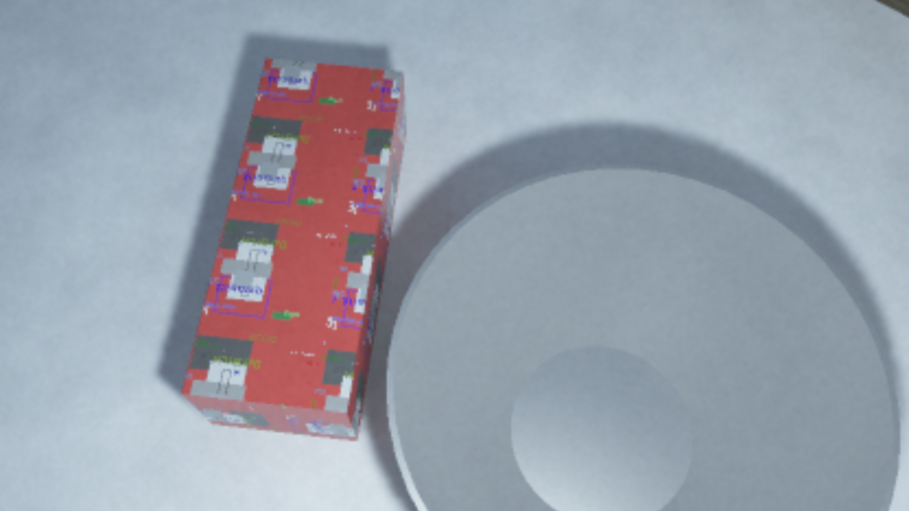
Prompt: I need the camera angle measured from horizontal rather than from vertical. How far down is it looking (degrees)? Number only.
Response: 65

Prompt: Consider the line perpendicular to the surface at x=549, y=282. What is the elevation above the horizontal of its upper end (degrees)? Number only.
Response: 37

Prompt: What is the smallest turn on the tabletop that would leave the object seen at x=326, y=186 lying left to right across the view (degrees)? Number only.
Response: 84

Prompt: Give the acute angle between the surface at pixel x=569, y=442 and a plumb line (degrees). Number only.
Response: 90

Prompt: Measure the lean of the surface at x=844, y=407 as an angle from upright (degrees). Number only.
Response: 25

